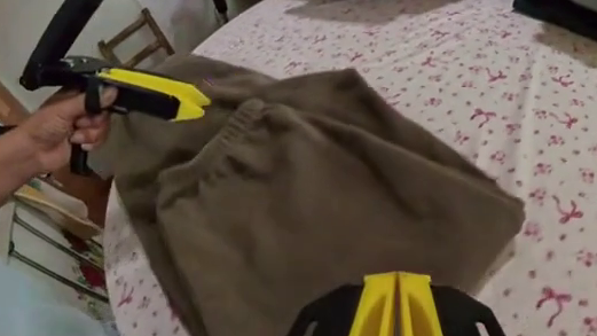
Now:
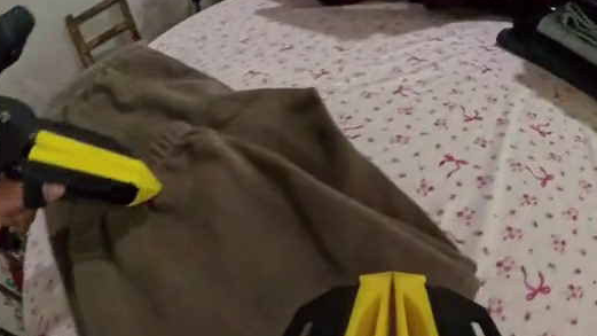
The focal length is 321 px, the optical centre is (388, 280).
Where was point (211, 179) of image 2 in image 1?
[273, 149]
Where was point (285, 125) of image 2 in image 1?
[334, 101]
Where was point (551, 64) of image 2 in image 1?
[568, 22]
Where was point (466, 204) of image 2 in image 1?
[498, 148]
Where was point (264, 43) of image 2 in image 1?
[298, 38]
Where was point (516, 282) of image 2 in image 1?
[549, 209]
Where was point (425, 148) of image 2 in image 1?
[457, 106]
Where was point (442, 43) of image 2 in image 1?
[462, 15]
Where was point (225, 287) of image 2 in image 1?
[295, 230]
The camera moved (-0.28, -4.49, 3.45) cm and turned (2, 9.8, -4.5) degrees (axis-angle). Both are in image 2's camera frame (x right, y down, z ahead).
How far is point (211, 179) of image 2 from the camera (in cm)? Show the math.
In image 1: (273, 149)
Lens distortion: too large to triangulate
Depth by eye ≈ 24.5 cm
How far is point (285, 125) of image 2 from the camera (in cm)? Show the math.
In image 1: (334, 101)
Lens distortion: too large to triangulate
Depth by eye ≈ 27.5 cm
